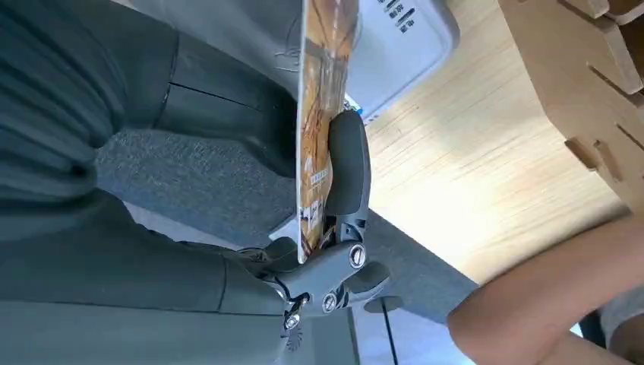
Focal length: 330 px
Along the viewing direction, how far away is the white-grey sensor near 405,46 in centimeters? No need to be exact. ~14 cm
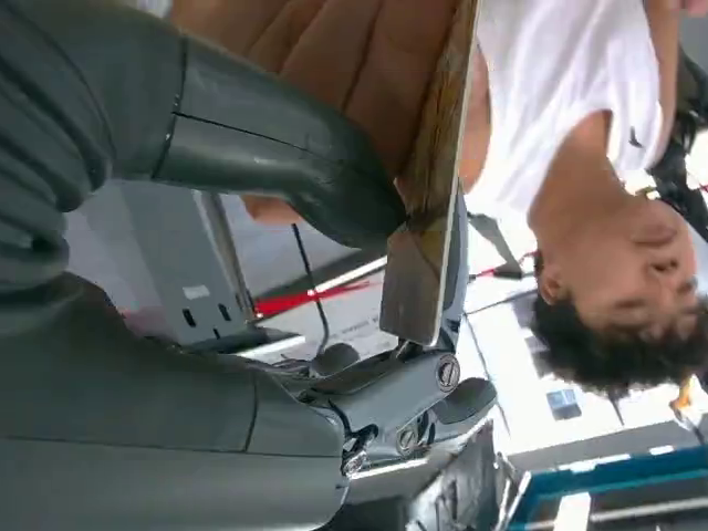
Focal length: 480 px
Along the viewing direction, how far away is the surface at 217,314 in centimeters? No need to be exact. ~117 cm
